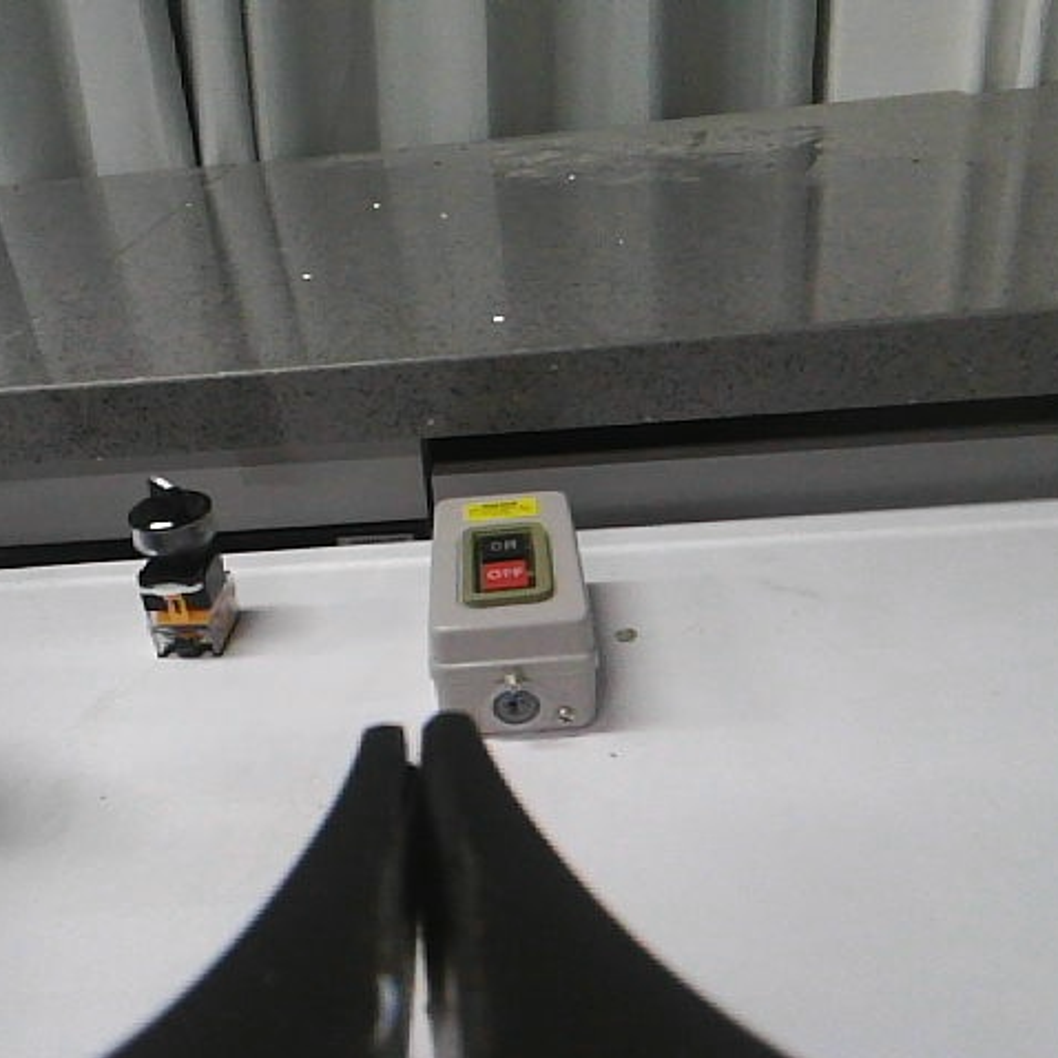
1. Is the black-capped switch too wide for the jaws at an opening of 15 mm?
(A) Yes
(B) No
(A) Yes
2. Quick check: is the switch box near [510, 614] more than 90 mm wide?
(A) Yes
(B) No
(B) No
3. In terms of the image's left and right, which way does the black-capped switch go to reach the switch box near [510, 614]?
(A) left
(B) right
(B) right
